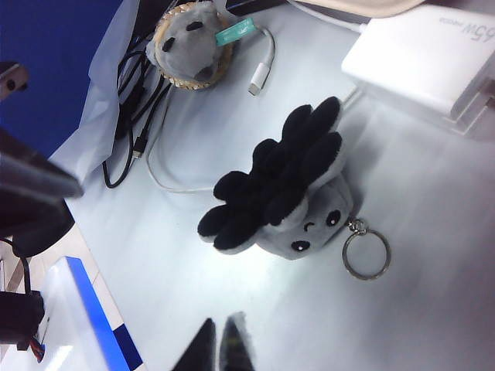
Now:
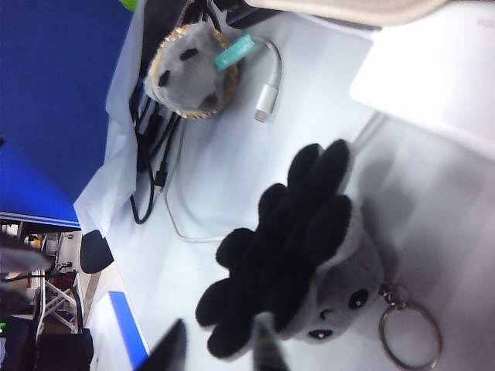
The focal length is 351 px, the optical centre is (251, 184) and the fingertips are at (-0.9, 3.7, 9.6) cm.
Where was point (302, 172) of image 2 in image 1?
[296, 125]
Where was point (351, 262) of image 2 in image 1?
[332, 188]
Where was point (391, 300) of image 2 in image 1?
[355, 228]
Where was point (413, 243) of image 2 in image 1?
[375, 185]
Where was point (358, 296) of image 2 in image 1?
[333, 216]
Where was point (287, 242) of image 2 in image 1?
[283, 172]
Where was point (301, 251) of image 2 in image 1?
[297, 173]
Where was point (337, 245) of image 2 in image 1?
[329, 163]
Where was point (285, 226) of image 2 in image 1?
[279, 165]
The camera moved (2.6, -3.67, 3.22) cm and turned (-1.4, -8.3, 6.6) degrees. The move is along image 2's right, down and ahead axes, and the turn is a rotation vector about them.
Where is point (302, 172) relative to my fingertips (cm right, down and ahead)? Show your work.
In image 1: (296, 125)
Lens distortion: small
With the camera's turn undone = (296, 125) rotated by (1.4, 8.3, -6.6) degrees = (341, 106)
Shift in y = 106 − 172 = -66 px
Pixels from centre = 106 − 184 = -78 px
Depth = (focal length × move down − pixels from centre × move ahead) / shift = (351 × (-3.67) − (-78) × 3.22) / (-66) = (-1288.17 − (-251.16)) / (-66) = -1037.01 / (-66) = 15.7 cm
Right of the camera = (x − centre x) × depth / focal length = (302 − 251) × 15.7 / 351 = 2.3 cm
Down from the camera = (y − centre y) × depth / focal length = (172 − 184) × 15.7 / 351 = -0.5 cm
From the fingertips = (right, down, depth) − fingertips = (2.3, -0.5, 15.7) − (-0.9, 3.7, 9.6) = (3.2, -4.2, 6.1) cm
Is that point where the fingertips would close? no
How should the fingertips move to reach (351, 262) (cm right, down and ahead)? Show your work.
In image 1: (332, 188)
Lens distortion: small
With the camera's turn undone = (332, 188) rotated by (1.4, 8.3, -6.6) degrees = (387, 167)
Shift in y = 167 − 262 = -95 px
Pixels from centre = 167 − 184 = -17 px
Depth = (focal length × move down − pixels from centre × move ahead) / shift = (351 × (-3.67) − (-17) × 3.22) / (-95) = (-1288.17 − (-54.74)) / (-95) = -1233.43 / (-95) = 13.0 cm
Right of the camera = (x − centre x) × depth / focal length = (351 − 251) × 13.0 / 351 = 3.7 cm
Down from the camera = (y − centre y) × depth / focal length = (262 − 184) × 13.0 / 351 = 2.9 cm
From the fingertips = (right, down, depth) − fingertips = (3.7, 2.9, 13.0) − (-0.9, 3.7, 9.6) = (4.6, -0.8, 3.4) cm
Is that point where the fingertips would close? no
